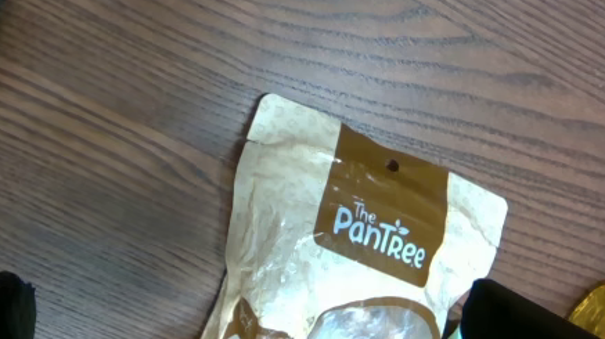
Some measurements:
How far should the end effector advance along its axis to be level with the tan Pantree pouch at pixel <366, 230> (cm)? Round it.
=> I'd say 10 cm.
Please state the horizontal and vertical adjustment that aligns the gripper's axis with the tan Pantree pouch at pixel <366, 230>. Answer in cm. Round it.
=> The gripper should go 6 cm right and 6 cm down.
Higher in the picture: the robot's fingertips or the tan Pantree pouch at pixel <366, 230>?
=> In the picture, the tan Pantree pouch at pixel <366, 230> appears higher than the robot's fingertips.
